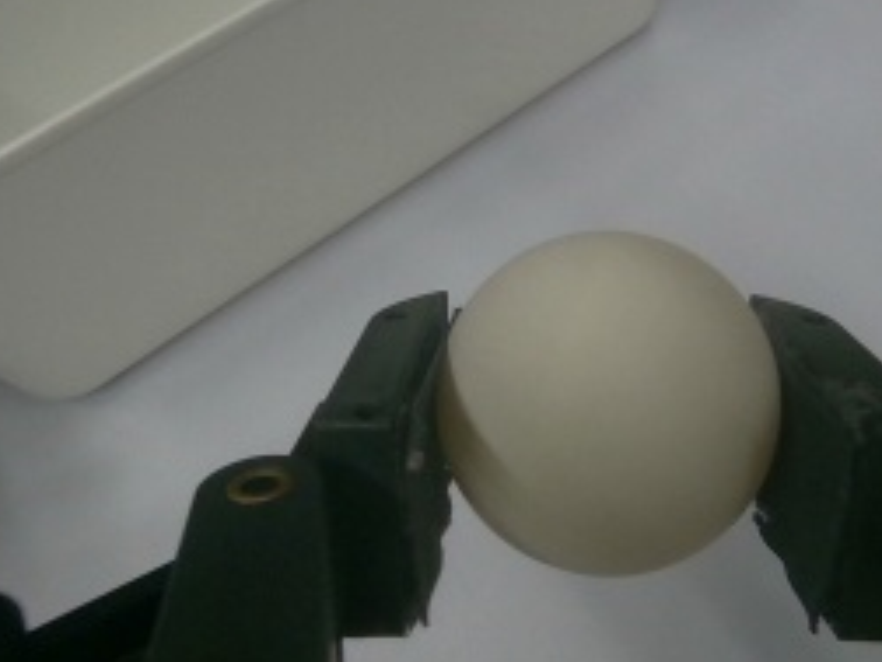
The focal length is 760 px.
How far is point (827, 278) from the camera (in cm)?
24.0
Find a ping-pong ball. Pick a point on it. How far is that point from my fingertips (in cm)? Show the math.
Where the fingertips would meet: pixel (580, 362), depth: about 11.2 cm
Ping-pong ball: pixel (677, 432), depth: about 7.9 cm
Forward = object depth - fingertip depth = 7.9 - 11.2 = -3.3 cm
Right of the fingertips: about 0.7 cm
Down from the fingertips: about 0.5 cm
Total distance = sqrt(forward^2 + right^2 + down^2) = sqrt((-3.3)^2 + 0.7^2 + 0.5^2) = 3.4 cm
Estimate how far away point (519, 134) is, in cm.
28.3
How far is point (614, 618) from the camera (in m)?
0.20
